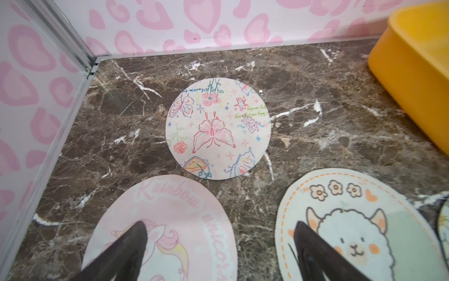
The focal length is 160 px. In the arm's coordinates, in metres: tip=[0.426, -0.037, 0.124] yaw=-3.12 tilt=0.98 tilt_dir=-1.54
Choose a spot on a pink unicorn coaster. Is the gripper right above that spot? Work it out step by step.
Pink unicorn coaster: at (170, 219)
Spot straight below the gripper: (223, 231)
Gap right in the picture ~ -0.067 m
Gap up in the picture ~ 0.012 m
Picture right, in the arm's axes = (cos(yaw), sin(yaw)) = (cos(-3.12), sin(-3.12)) = (-1.000, -0.022)
Picture up, in the arm's axes = (-sin(yaw), cos(yaw)) = (0.022, -1.000)
Move = gap right * picture right + gap up * picture up = -0.067 * (-1.000, -0.022) + 0.012 * (0.022, -1.000) = (0.067, -0.011) m
New position = tip + move = (0.426, -0.037) + (0.067, -0.011) = (0.493, -0.048) m
Length of the move = sqrt(0.067**2 + (-0.011)**2) = 0.068 m
Lined up (within 0.02 m)? 0.068 >= 0.02, so no
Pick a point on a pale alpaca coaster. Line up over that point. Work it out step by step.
Pale alpaca coaster: at (364, 231)
Spot straight below the gripper: (223, 231)
Gap right in the picture ~ 0.164 m
Gap up in the picture ~ -0.002 m
Picture right, in the arm's axes = (cos(yaw), sin(yaw)) = (cos(-3.12), sin(-3.12)) = (-1.000, -0.022)
Picture up, in the arm's axes = (-sin(yaw), cos(yaw)) = (0.022, -1.000)
Move = gap right * picture right + gap up * picture up = 0.164 * (-1.000, -0.022) + (-0.002) * (0.022, -1.000) = (-0.164, -0.002) m
New position = tip + move = (0.426, -0.037) + (-0.164, -0.002) = (0.262, -0.039) m
Length of the move = sqrt((-0.164)**2 + (-0.002)**2) = 0.164 m
Lined up to begin with (within 0.02 m)? 0.164 >= 0.02, so no
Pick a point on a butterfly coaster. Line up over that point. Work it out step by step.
Butterfly coaster: at (218, 129)
Spot straight below the gripper: (223, 231)
Gap right in the picture ~ -0.007 m
Gap up in the picture ~ 0.132 m
Picture right, in the arm's axes = (cos(yaw), sin(yaw)) = (cos(-3.12), sin(-3.12)) = (-1.000, -0.022)
Picture up, in the arm's axes = (-sin(yaw), cos(yaw)) = (0.022, -1.000)
Move = gap right * picture right + gap up * picture up = -0.007 * (-1.000, -0.022) + 0.132 * (0.022, -1.000) = (0.010, -0.132) m
New position = tip + move = (0.426, -0.037) + (0.010, -0.132) = (0.436, -0.169) m
Length of the move = sqrt(0.010**2 + (-0.132)**2) = 0.132 m
Lined up to begin with (within 0.02 m)? 0.132 >= 0.02, so no
